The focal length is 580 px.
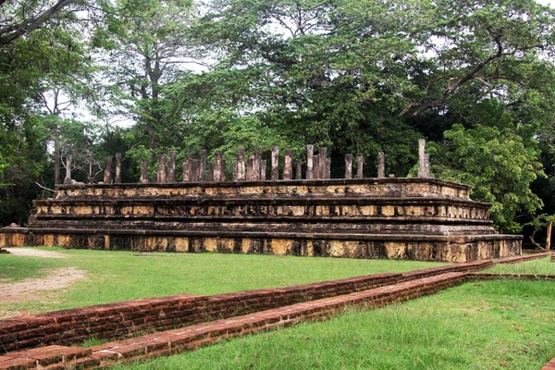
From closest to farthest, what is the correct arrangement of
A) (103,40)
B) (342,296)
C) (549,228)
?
(342,296) → (103,40) → (549,228)

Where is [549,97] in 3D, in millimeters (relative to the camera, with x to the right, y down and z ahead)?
(11603, -3723, 24625)

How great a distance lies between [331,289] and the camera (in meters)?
7.14

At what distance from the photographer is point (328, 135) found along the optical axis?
25.9 m

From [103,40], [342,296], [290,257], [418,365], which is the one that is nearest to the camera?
[418,365]

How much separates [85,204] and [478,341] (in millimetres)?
17317

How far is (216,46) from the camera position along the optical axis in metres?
29.4

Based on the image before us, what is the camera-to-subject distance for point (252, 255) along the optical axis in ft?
48.4

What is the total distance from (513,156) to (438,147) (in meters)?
3.98

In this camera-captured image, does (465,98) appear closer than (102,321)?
No

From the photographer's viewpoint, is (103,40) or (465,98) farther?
(465,98)

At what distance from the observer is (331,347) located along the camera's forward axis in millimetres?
4363

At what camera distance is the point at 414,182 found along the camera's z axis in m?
14.9

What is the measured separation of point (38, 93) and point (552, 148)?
2545 centimetres

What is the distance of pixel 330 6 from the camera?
2850cm

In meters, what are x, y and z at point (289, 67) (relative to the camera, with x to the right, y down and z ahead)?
(0.56, -5.70, 27.94)

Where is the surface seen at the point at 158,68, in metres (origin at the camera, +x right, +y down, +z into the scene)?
(-7.40, -7.23, 36.00)

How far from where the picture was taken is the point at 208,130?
25719 mm

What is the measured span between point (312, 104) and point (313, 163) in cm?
757

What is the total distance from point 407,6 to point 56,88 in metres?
19.0

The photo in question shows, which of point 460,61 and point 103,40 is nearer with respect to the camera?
point 103,40

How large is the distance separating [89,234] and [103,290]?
39.5 feet

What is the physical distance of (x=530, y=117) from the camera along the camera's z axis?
25781 millimetres
